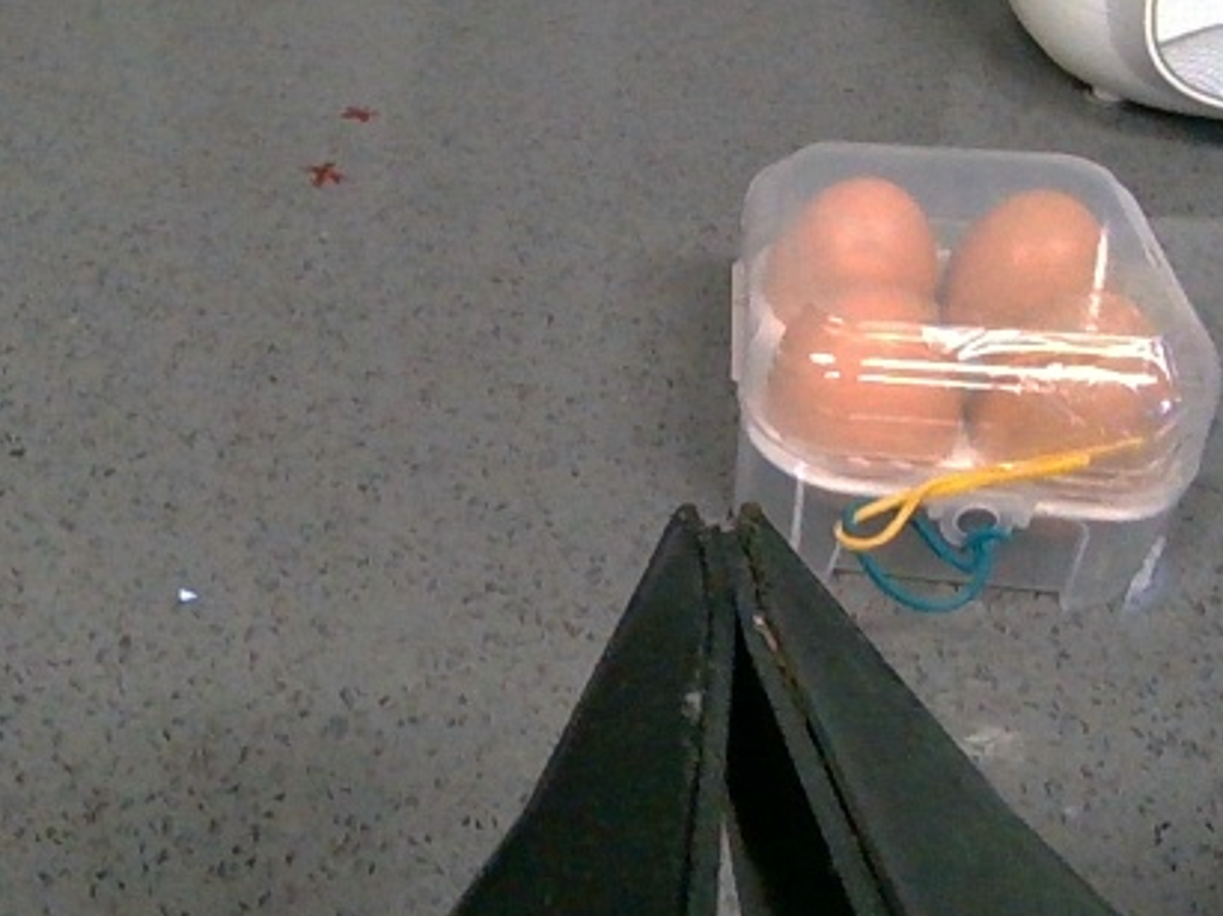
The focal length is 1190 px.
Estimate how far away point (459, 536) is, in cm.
27.3
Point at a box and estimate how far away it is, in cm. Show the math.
Pixel: (968, 325)
Endpoints: (737, 362), (1218, 388)
Size in pixels = sqrt((1218 - 737)**2 + (388 - 362)**2) = 482 px
Real size ~ 9.6 cm
Distance = focal length * real size / size in pixels = 1190 * 9.6 / 482 = 23.7 cm
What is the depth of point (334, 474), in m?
0.288
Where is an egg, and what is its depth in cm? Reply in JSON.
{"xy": [864, 236], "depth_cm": 28.3}
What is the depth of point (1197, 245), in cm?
40.3
